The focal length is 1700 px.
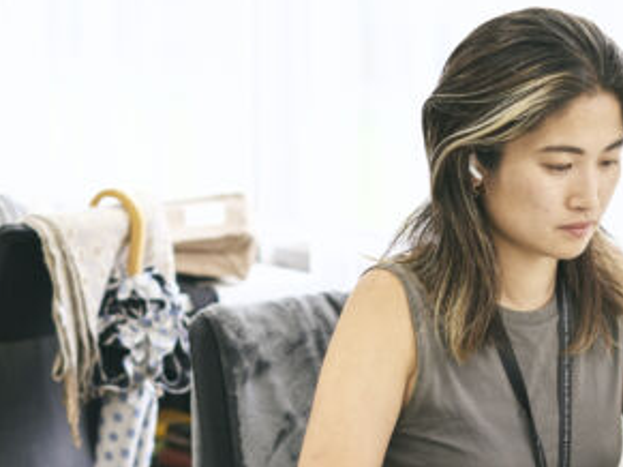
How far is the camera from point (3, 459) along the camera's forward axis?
2424 millimetres

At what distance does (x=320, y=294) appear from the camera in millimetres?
2028

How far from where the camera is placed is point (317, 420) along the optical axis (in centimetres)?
175

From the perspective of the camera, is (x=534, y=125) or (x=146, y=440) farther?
(x=146, y=440)

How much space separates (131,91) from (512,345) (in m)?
2.19

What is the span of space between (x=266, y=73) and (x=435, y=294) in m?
1.70

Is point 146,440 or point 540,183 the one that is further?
point 146,440

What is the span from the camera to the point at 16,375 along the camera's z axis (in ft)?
7.93

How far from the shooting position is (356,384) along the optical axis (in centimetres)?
178

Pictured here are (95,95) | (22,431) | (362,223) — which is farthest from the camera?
(95,95)

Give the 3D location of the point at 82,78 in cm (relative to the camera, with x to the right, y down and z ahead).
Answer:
(-55, -37, 410)

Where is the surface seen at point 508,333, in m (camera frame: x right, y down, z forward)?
(0.22, 0.11, 1.91)

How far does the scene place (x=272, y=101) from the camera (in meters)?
3.49

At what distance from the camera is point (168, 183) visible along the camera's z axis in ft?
12.6

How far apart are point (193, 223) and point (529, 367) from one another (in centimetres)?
131

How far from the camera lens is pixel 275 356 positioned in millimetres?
1899

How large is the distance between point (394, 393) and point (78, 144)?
248 centimetres

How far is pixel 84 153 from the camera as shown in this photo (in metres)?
4.12

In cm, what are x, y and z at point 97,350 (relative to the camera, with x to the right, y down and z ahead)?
(-31, 17, 241)

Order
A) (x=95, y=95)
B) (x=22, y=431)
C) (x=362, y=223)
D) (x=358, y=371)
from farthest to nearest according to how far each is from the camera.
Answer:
(x=95, y=95) → (x=362, y=223) → (x=22, y=431) → (x=358, y=371)

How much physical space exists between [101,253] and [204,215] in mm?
759

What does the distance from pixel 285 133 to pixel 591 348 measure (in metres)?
1.62

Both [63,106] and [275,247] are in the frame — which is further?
[63,106]
